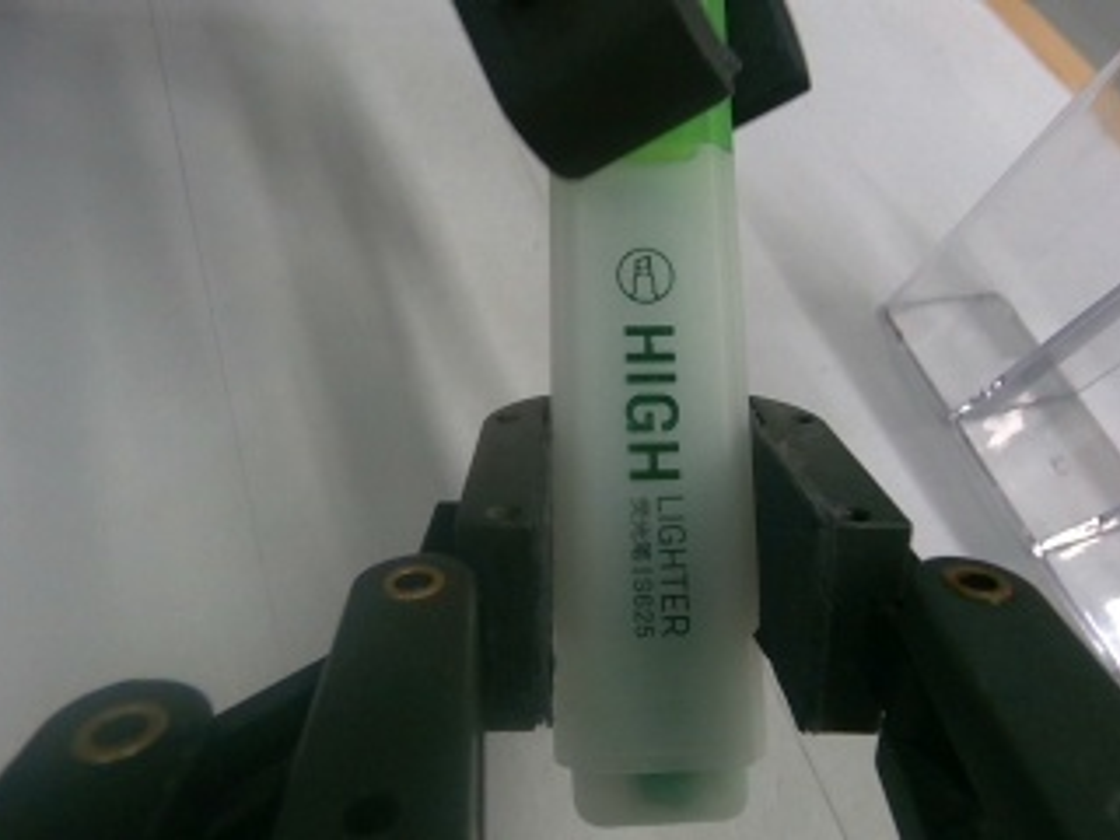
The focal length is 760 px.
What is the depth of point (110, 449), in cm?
14.7
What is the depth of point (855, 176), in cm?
27.5
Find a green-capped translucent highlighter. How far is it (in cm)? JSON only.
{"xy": [649, 460], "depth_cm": 8.0}
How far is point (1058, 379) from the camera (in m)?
0.188
